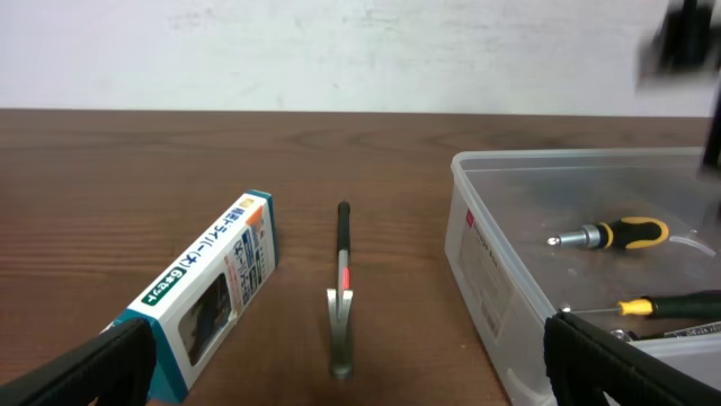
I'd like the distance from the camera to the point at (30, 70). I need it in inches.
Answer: 21.1in
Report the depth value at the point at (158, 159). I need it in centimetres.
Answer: 46.5cm
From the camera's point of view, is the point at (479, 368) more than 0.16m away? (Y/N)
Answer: Y
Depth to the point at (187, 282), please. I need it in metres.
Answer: 0.210m
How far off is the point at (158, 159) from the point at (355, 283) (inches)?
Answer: 12.6in
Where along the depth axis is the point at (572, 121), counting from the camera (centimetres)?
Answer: 62.0cm
